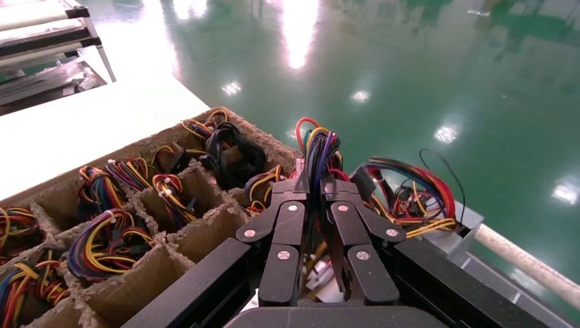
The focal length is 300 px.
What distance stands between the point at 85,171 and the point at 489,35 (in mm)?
3771

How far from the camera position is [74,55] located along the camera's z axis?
5.617 ft

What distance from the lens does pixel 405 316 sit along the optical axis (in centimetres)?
6.4

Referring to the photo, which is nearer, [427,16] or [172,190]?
[172,190]

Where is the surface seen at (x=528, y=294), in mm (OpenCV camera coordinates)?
(325, 176, 406)

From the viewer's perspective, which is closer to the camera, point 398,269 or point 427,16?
point 398,269

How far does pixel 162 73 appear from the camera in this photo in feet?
3.682

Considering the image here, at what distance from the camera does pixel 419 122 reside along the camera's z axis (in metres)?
1.977

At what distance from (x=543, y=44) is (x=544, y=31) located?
360 mm

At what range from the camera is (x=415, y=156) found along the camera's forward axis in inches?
68.80

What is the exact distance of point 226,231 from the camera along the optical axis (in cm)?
39.2

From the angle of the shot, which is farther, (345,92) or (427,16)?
(427,16)

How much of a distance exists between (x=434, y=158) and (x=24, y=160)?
1.798m

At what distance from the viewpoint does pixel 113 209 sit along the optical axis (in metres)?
0.336

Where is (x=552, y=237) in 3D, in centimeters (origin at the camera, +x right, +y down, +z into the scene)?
(120.8, 32.7, 137.3)

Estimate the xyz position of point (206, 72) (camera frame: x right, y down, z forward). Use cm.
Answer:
(-68.7, -76.0, 239.2)

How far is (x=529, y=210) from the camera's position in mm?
1477

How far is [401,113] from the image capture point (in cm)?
205.1

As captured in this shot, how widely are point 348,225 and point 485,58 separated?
10.587 ft

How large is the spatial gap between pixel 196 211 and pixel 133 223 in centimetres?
8.2

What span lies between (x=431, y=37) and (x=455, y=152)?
1.774m

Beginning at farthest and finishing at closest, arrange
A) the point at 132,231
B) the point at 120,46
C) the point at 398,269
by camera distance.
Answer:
1. the point at 120,46
2. the point at 132,231
3. the point at 398,269

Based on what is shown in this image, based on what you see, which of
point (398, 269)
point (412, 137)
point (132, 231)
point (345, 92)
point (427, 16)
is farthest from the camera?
point (427, 16)
